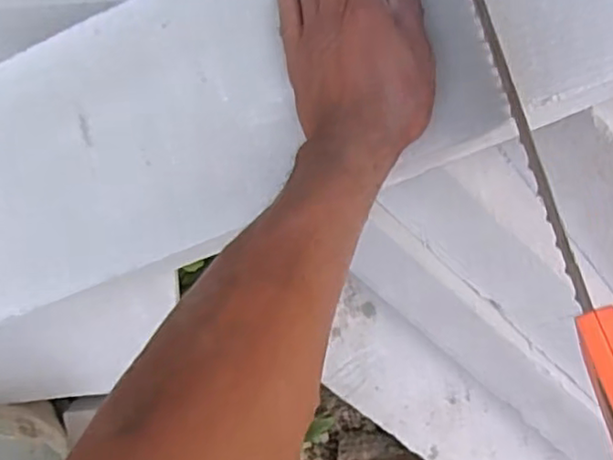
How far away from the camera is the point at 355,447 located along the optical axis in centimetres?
93.1

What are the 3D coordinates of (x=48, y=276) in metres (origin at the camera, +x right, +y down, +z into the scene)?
(-0.199, 0.036, 0.514)

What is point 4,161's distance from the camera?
1.722 feet

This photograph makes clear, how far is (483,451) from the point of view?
80.5 cm

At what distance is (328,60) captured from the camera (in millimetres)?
409

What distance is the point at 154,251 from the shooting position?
0.489 m

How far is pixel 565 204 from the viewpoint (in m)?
0.556

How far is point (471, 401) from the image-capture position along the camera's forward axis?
781mm

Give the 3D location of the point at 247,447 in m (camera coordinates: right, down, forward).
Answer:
(-0.022, 0.085, 0.256)

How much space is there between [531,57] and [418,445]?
21.69 inches

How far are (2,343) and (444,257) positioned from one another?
49.1 cm

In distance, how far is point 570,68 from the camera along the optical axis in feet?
1.308

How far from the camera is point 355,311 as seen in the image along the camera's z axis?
2.506 ft

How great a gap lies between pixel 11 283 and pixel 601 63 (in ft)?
1.526

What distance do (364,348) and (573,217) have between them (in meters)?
0.317

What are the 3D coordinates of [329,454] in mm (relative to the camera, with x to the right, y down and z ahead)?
(37, 330, 956)

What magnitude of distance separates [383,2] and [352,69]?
51 mm

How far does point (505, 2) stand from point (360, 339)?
18.40 inches
